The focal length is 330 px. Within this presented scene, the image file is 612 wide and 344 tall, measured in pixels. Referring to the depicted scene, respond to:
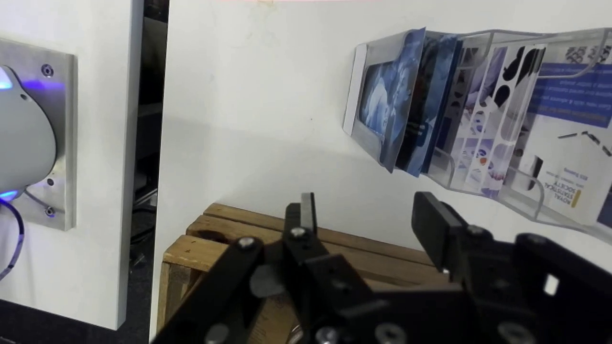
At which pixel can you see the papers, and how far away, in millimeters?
[569, 148], 223 millimeters

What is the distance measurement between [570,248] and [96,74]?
65.3cm

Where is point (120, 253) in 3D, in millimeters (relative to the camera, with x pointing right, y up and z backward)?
(-277, -127, -502)

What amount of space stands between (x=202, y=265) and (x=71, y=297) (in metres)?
0.357

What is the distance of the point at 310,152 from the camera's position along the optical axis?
0.433m

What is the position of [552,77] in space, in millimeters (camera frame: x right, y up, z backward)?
(185, 70, -242)

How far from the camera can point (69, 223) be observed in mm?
487

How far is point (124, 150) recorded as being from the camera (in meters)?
0.451

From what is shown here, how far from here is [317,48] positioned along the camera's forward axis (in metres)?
0.395

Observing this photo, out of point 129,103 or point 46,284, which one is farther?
point 46,284

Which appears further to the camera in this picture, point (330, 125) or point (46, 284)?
point (46, 284)

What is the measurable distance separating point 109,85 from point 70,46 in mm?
65

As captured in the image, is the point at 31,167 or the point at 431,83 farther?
the point at 31,167

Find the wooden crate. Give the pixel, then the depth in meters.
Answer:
(382,258), 0.413 meters

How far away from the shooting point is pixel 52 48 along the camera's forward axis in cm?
42.0

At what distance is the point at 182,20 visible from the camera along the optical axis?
40.5 centimetres

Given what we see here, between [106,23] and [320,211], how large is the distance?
1.186 ft

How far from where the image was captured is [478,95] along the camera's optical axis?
0.265 m

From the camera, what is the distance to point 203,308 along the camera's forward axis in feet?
0.285
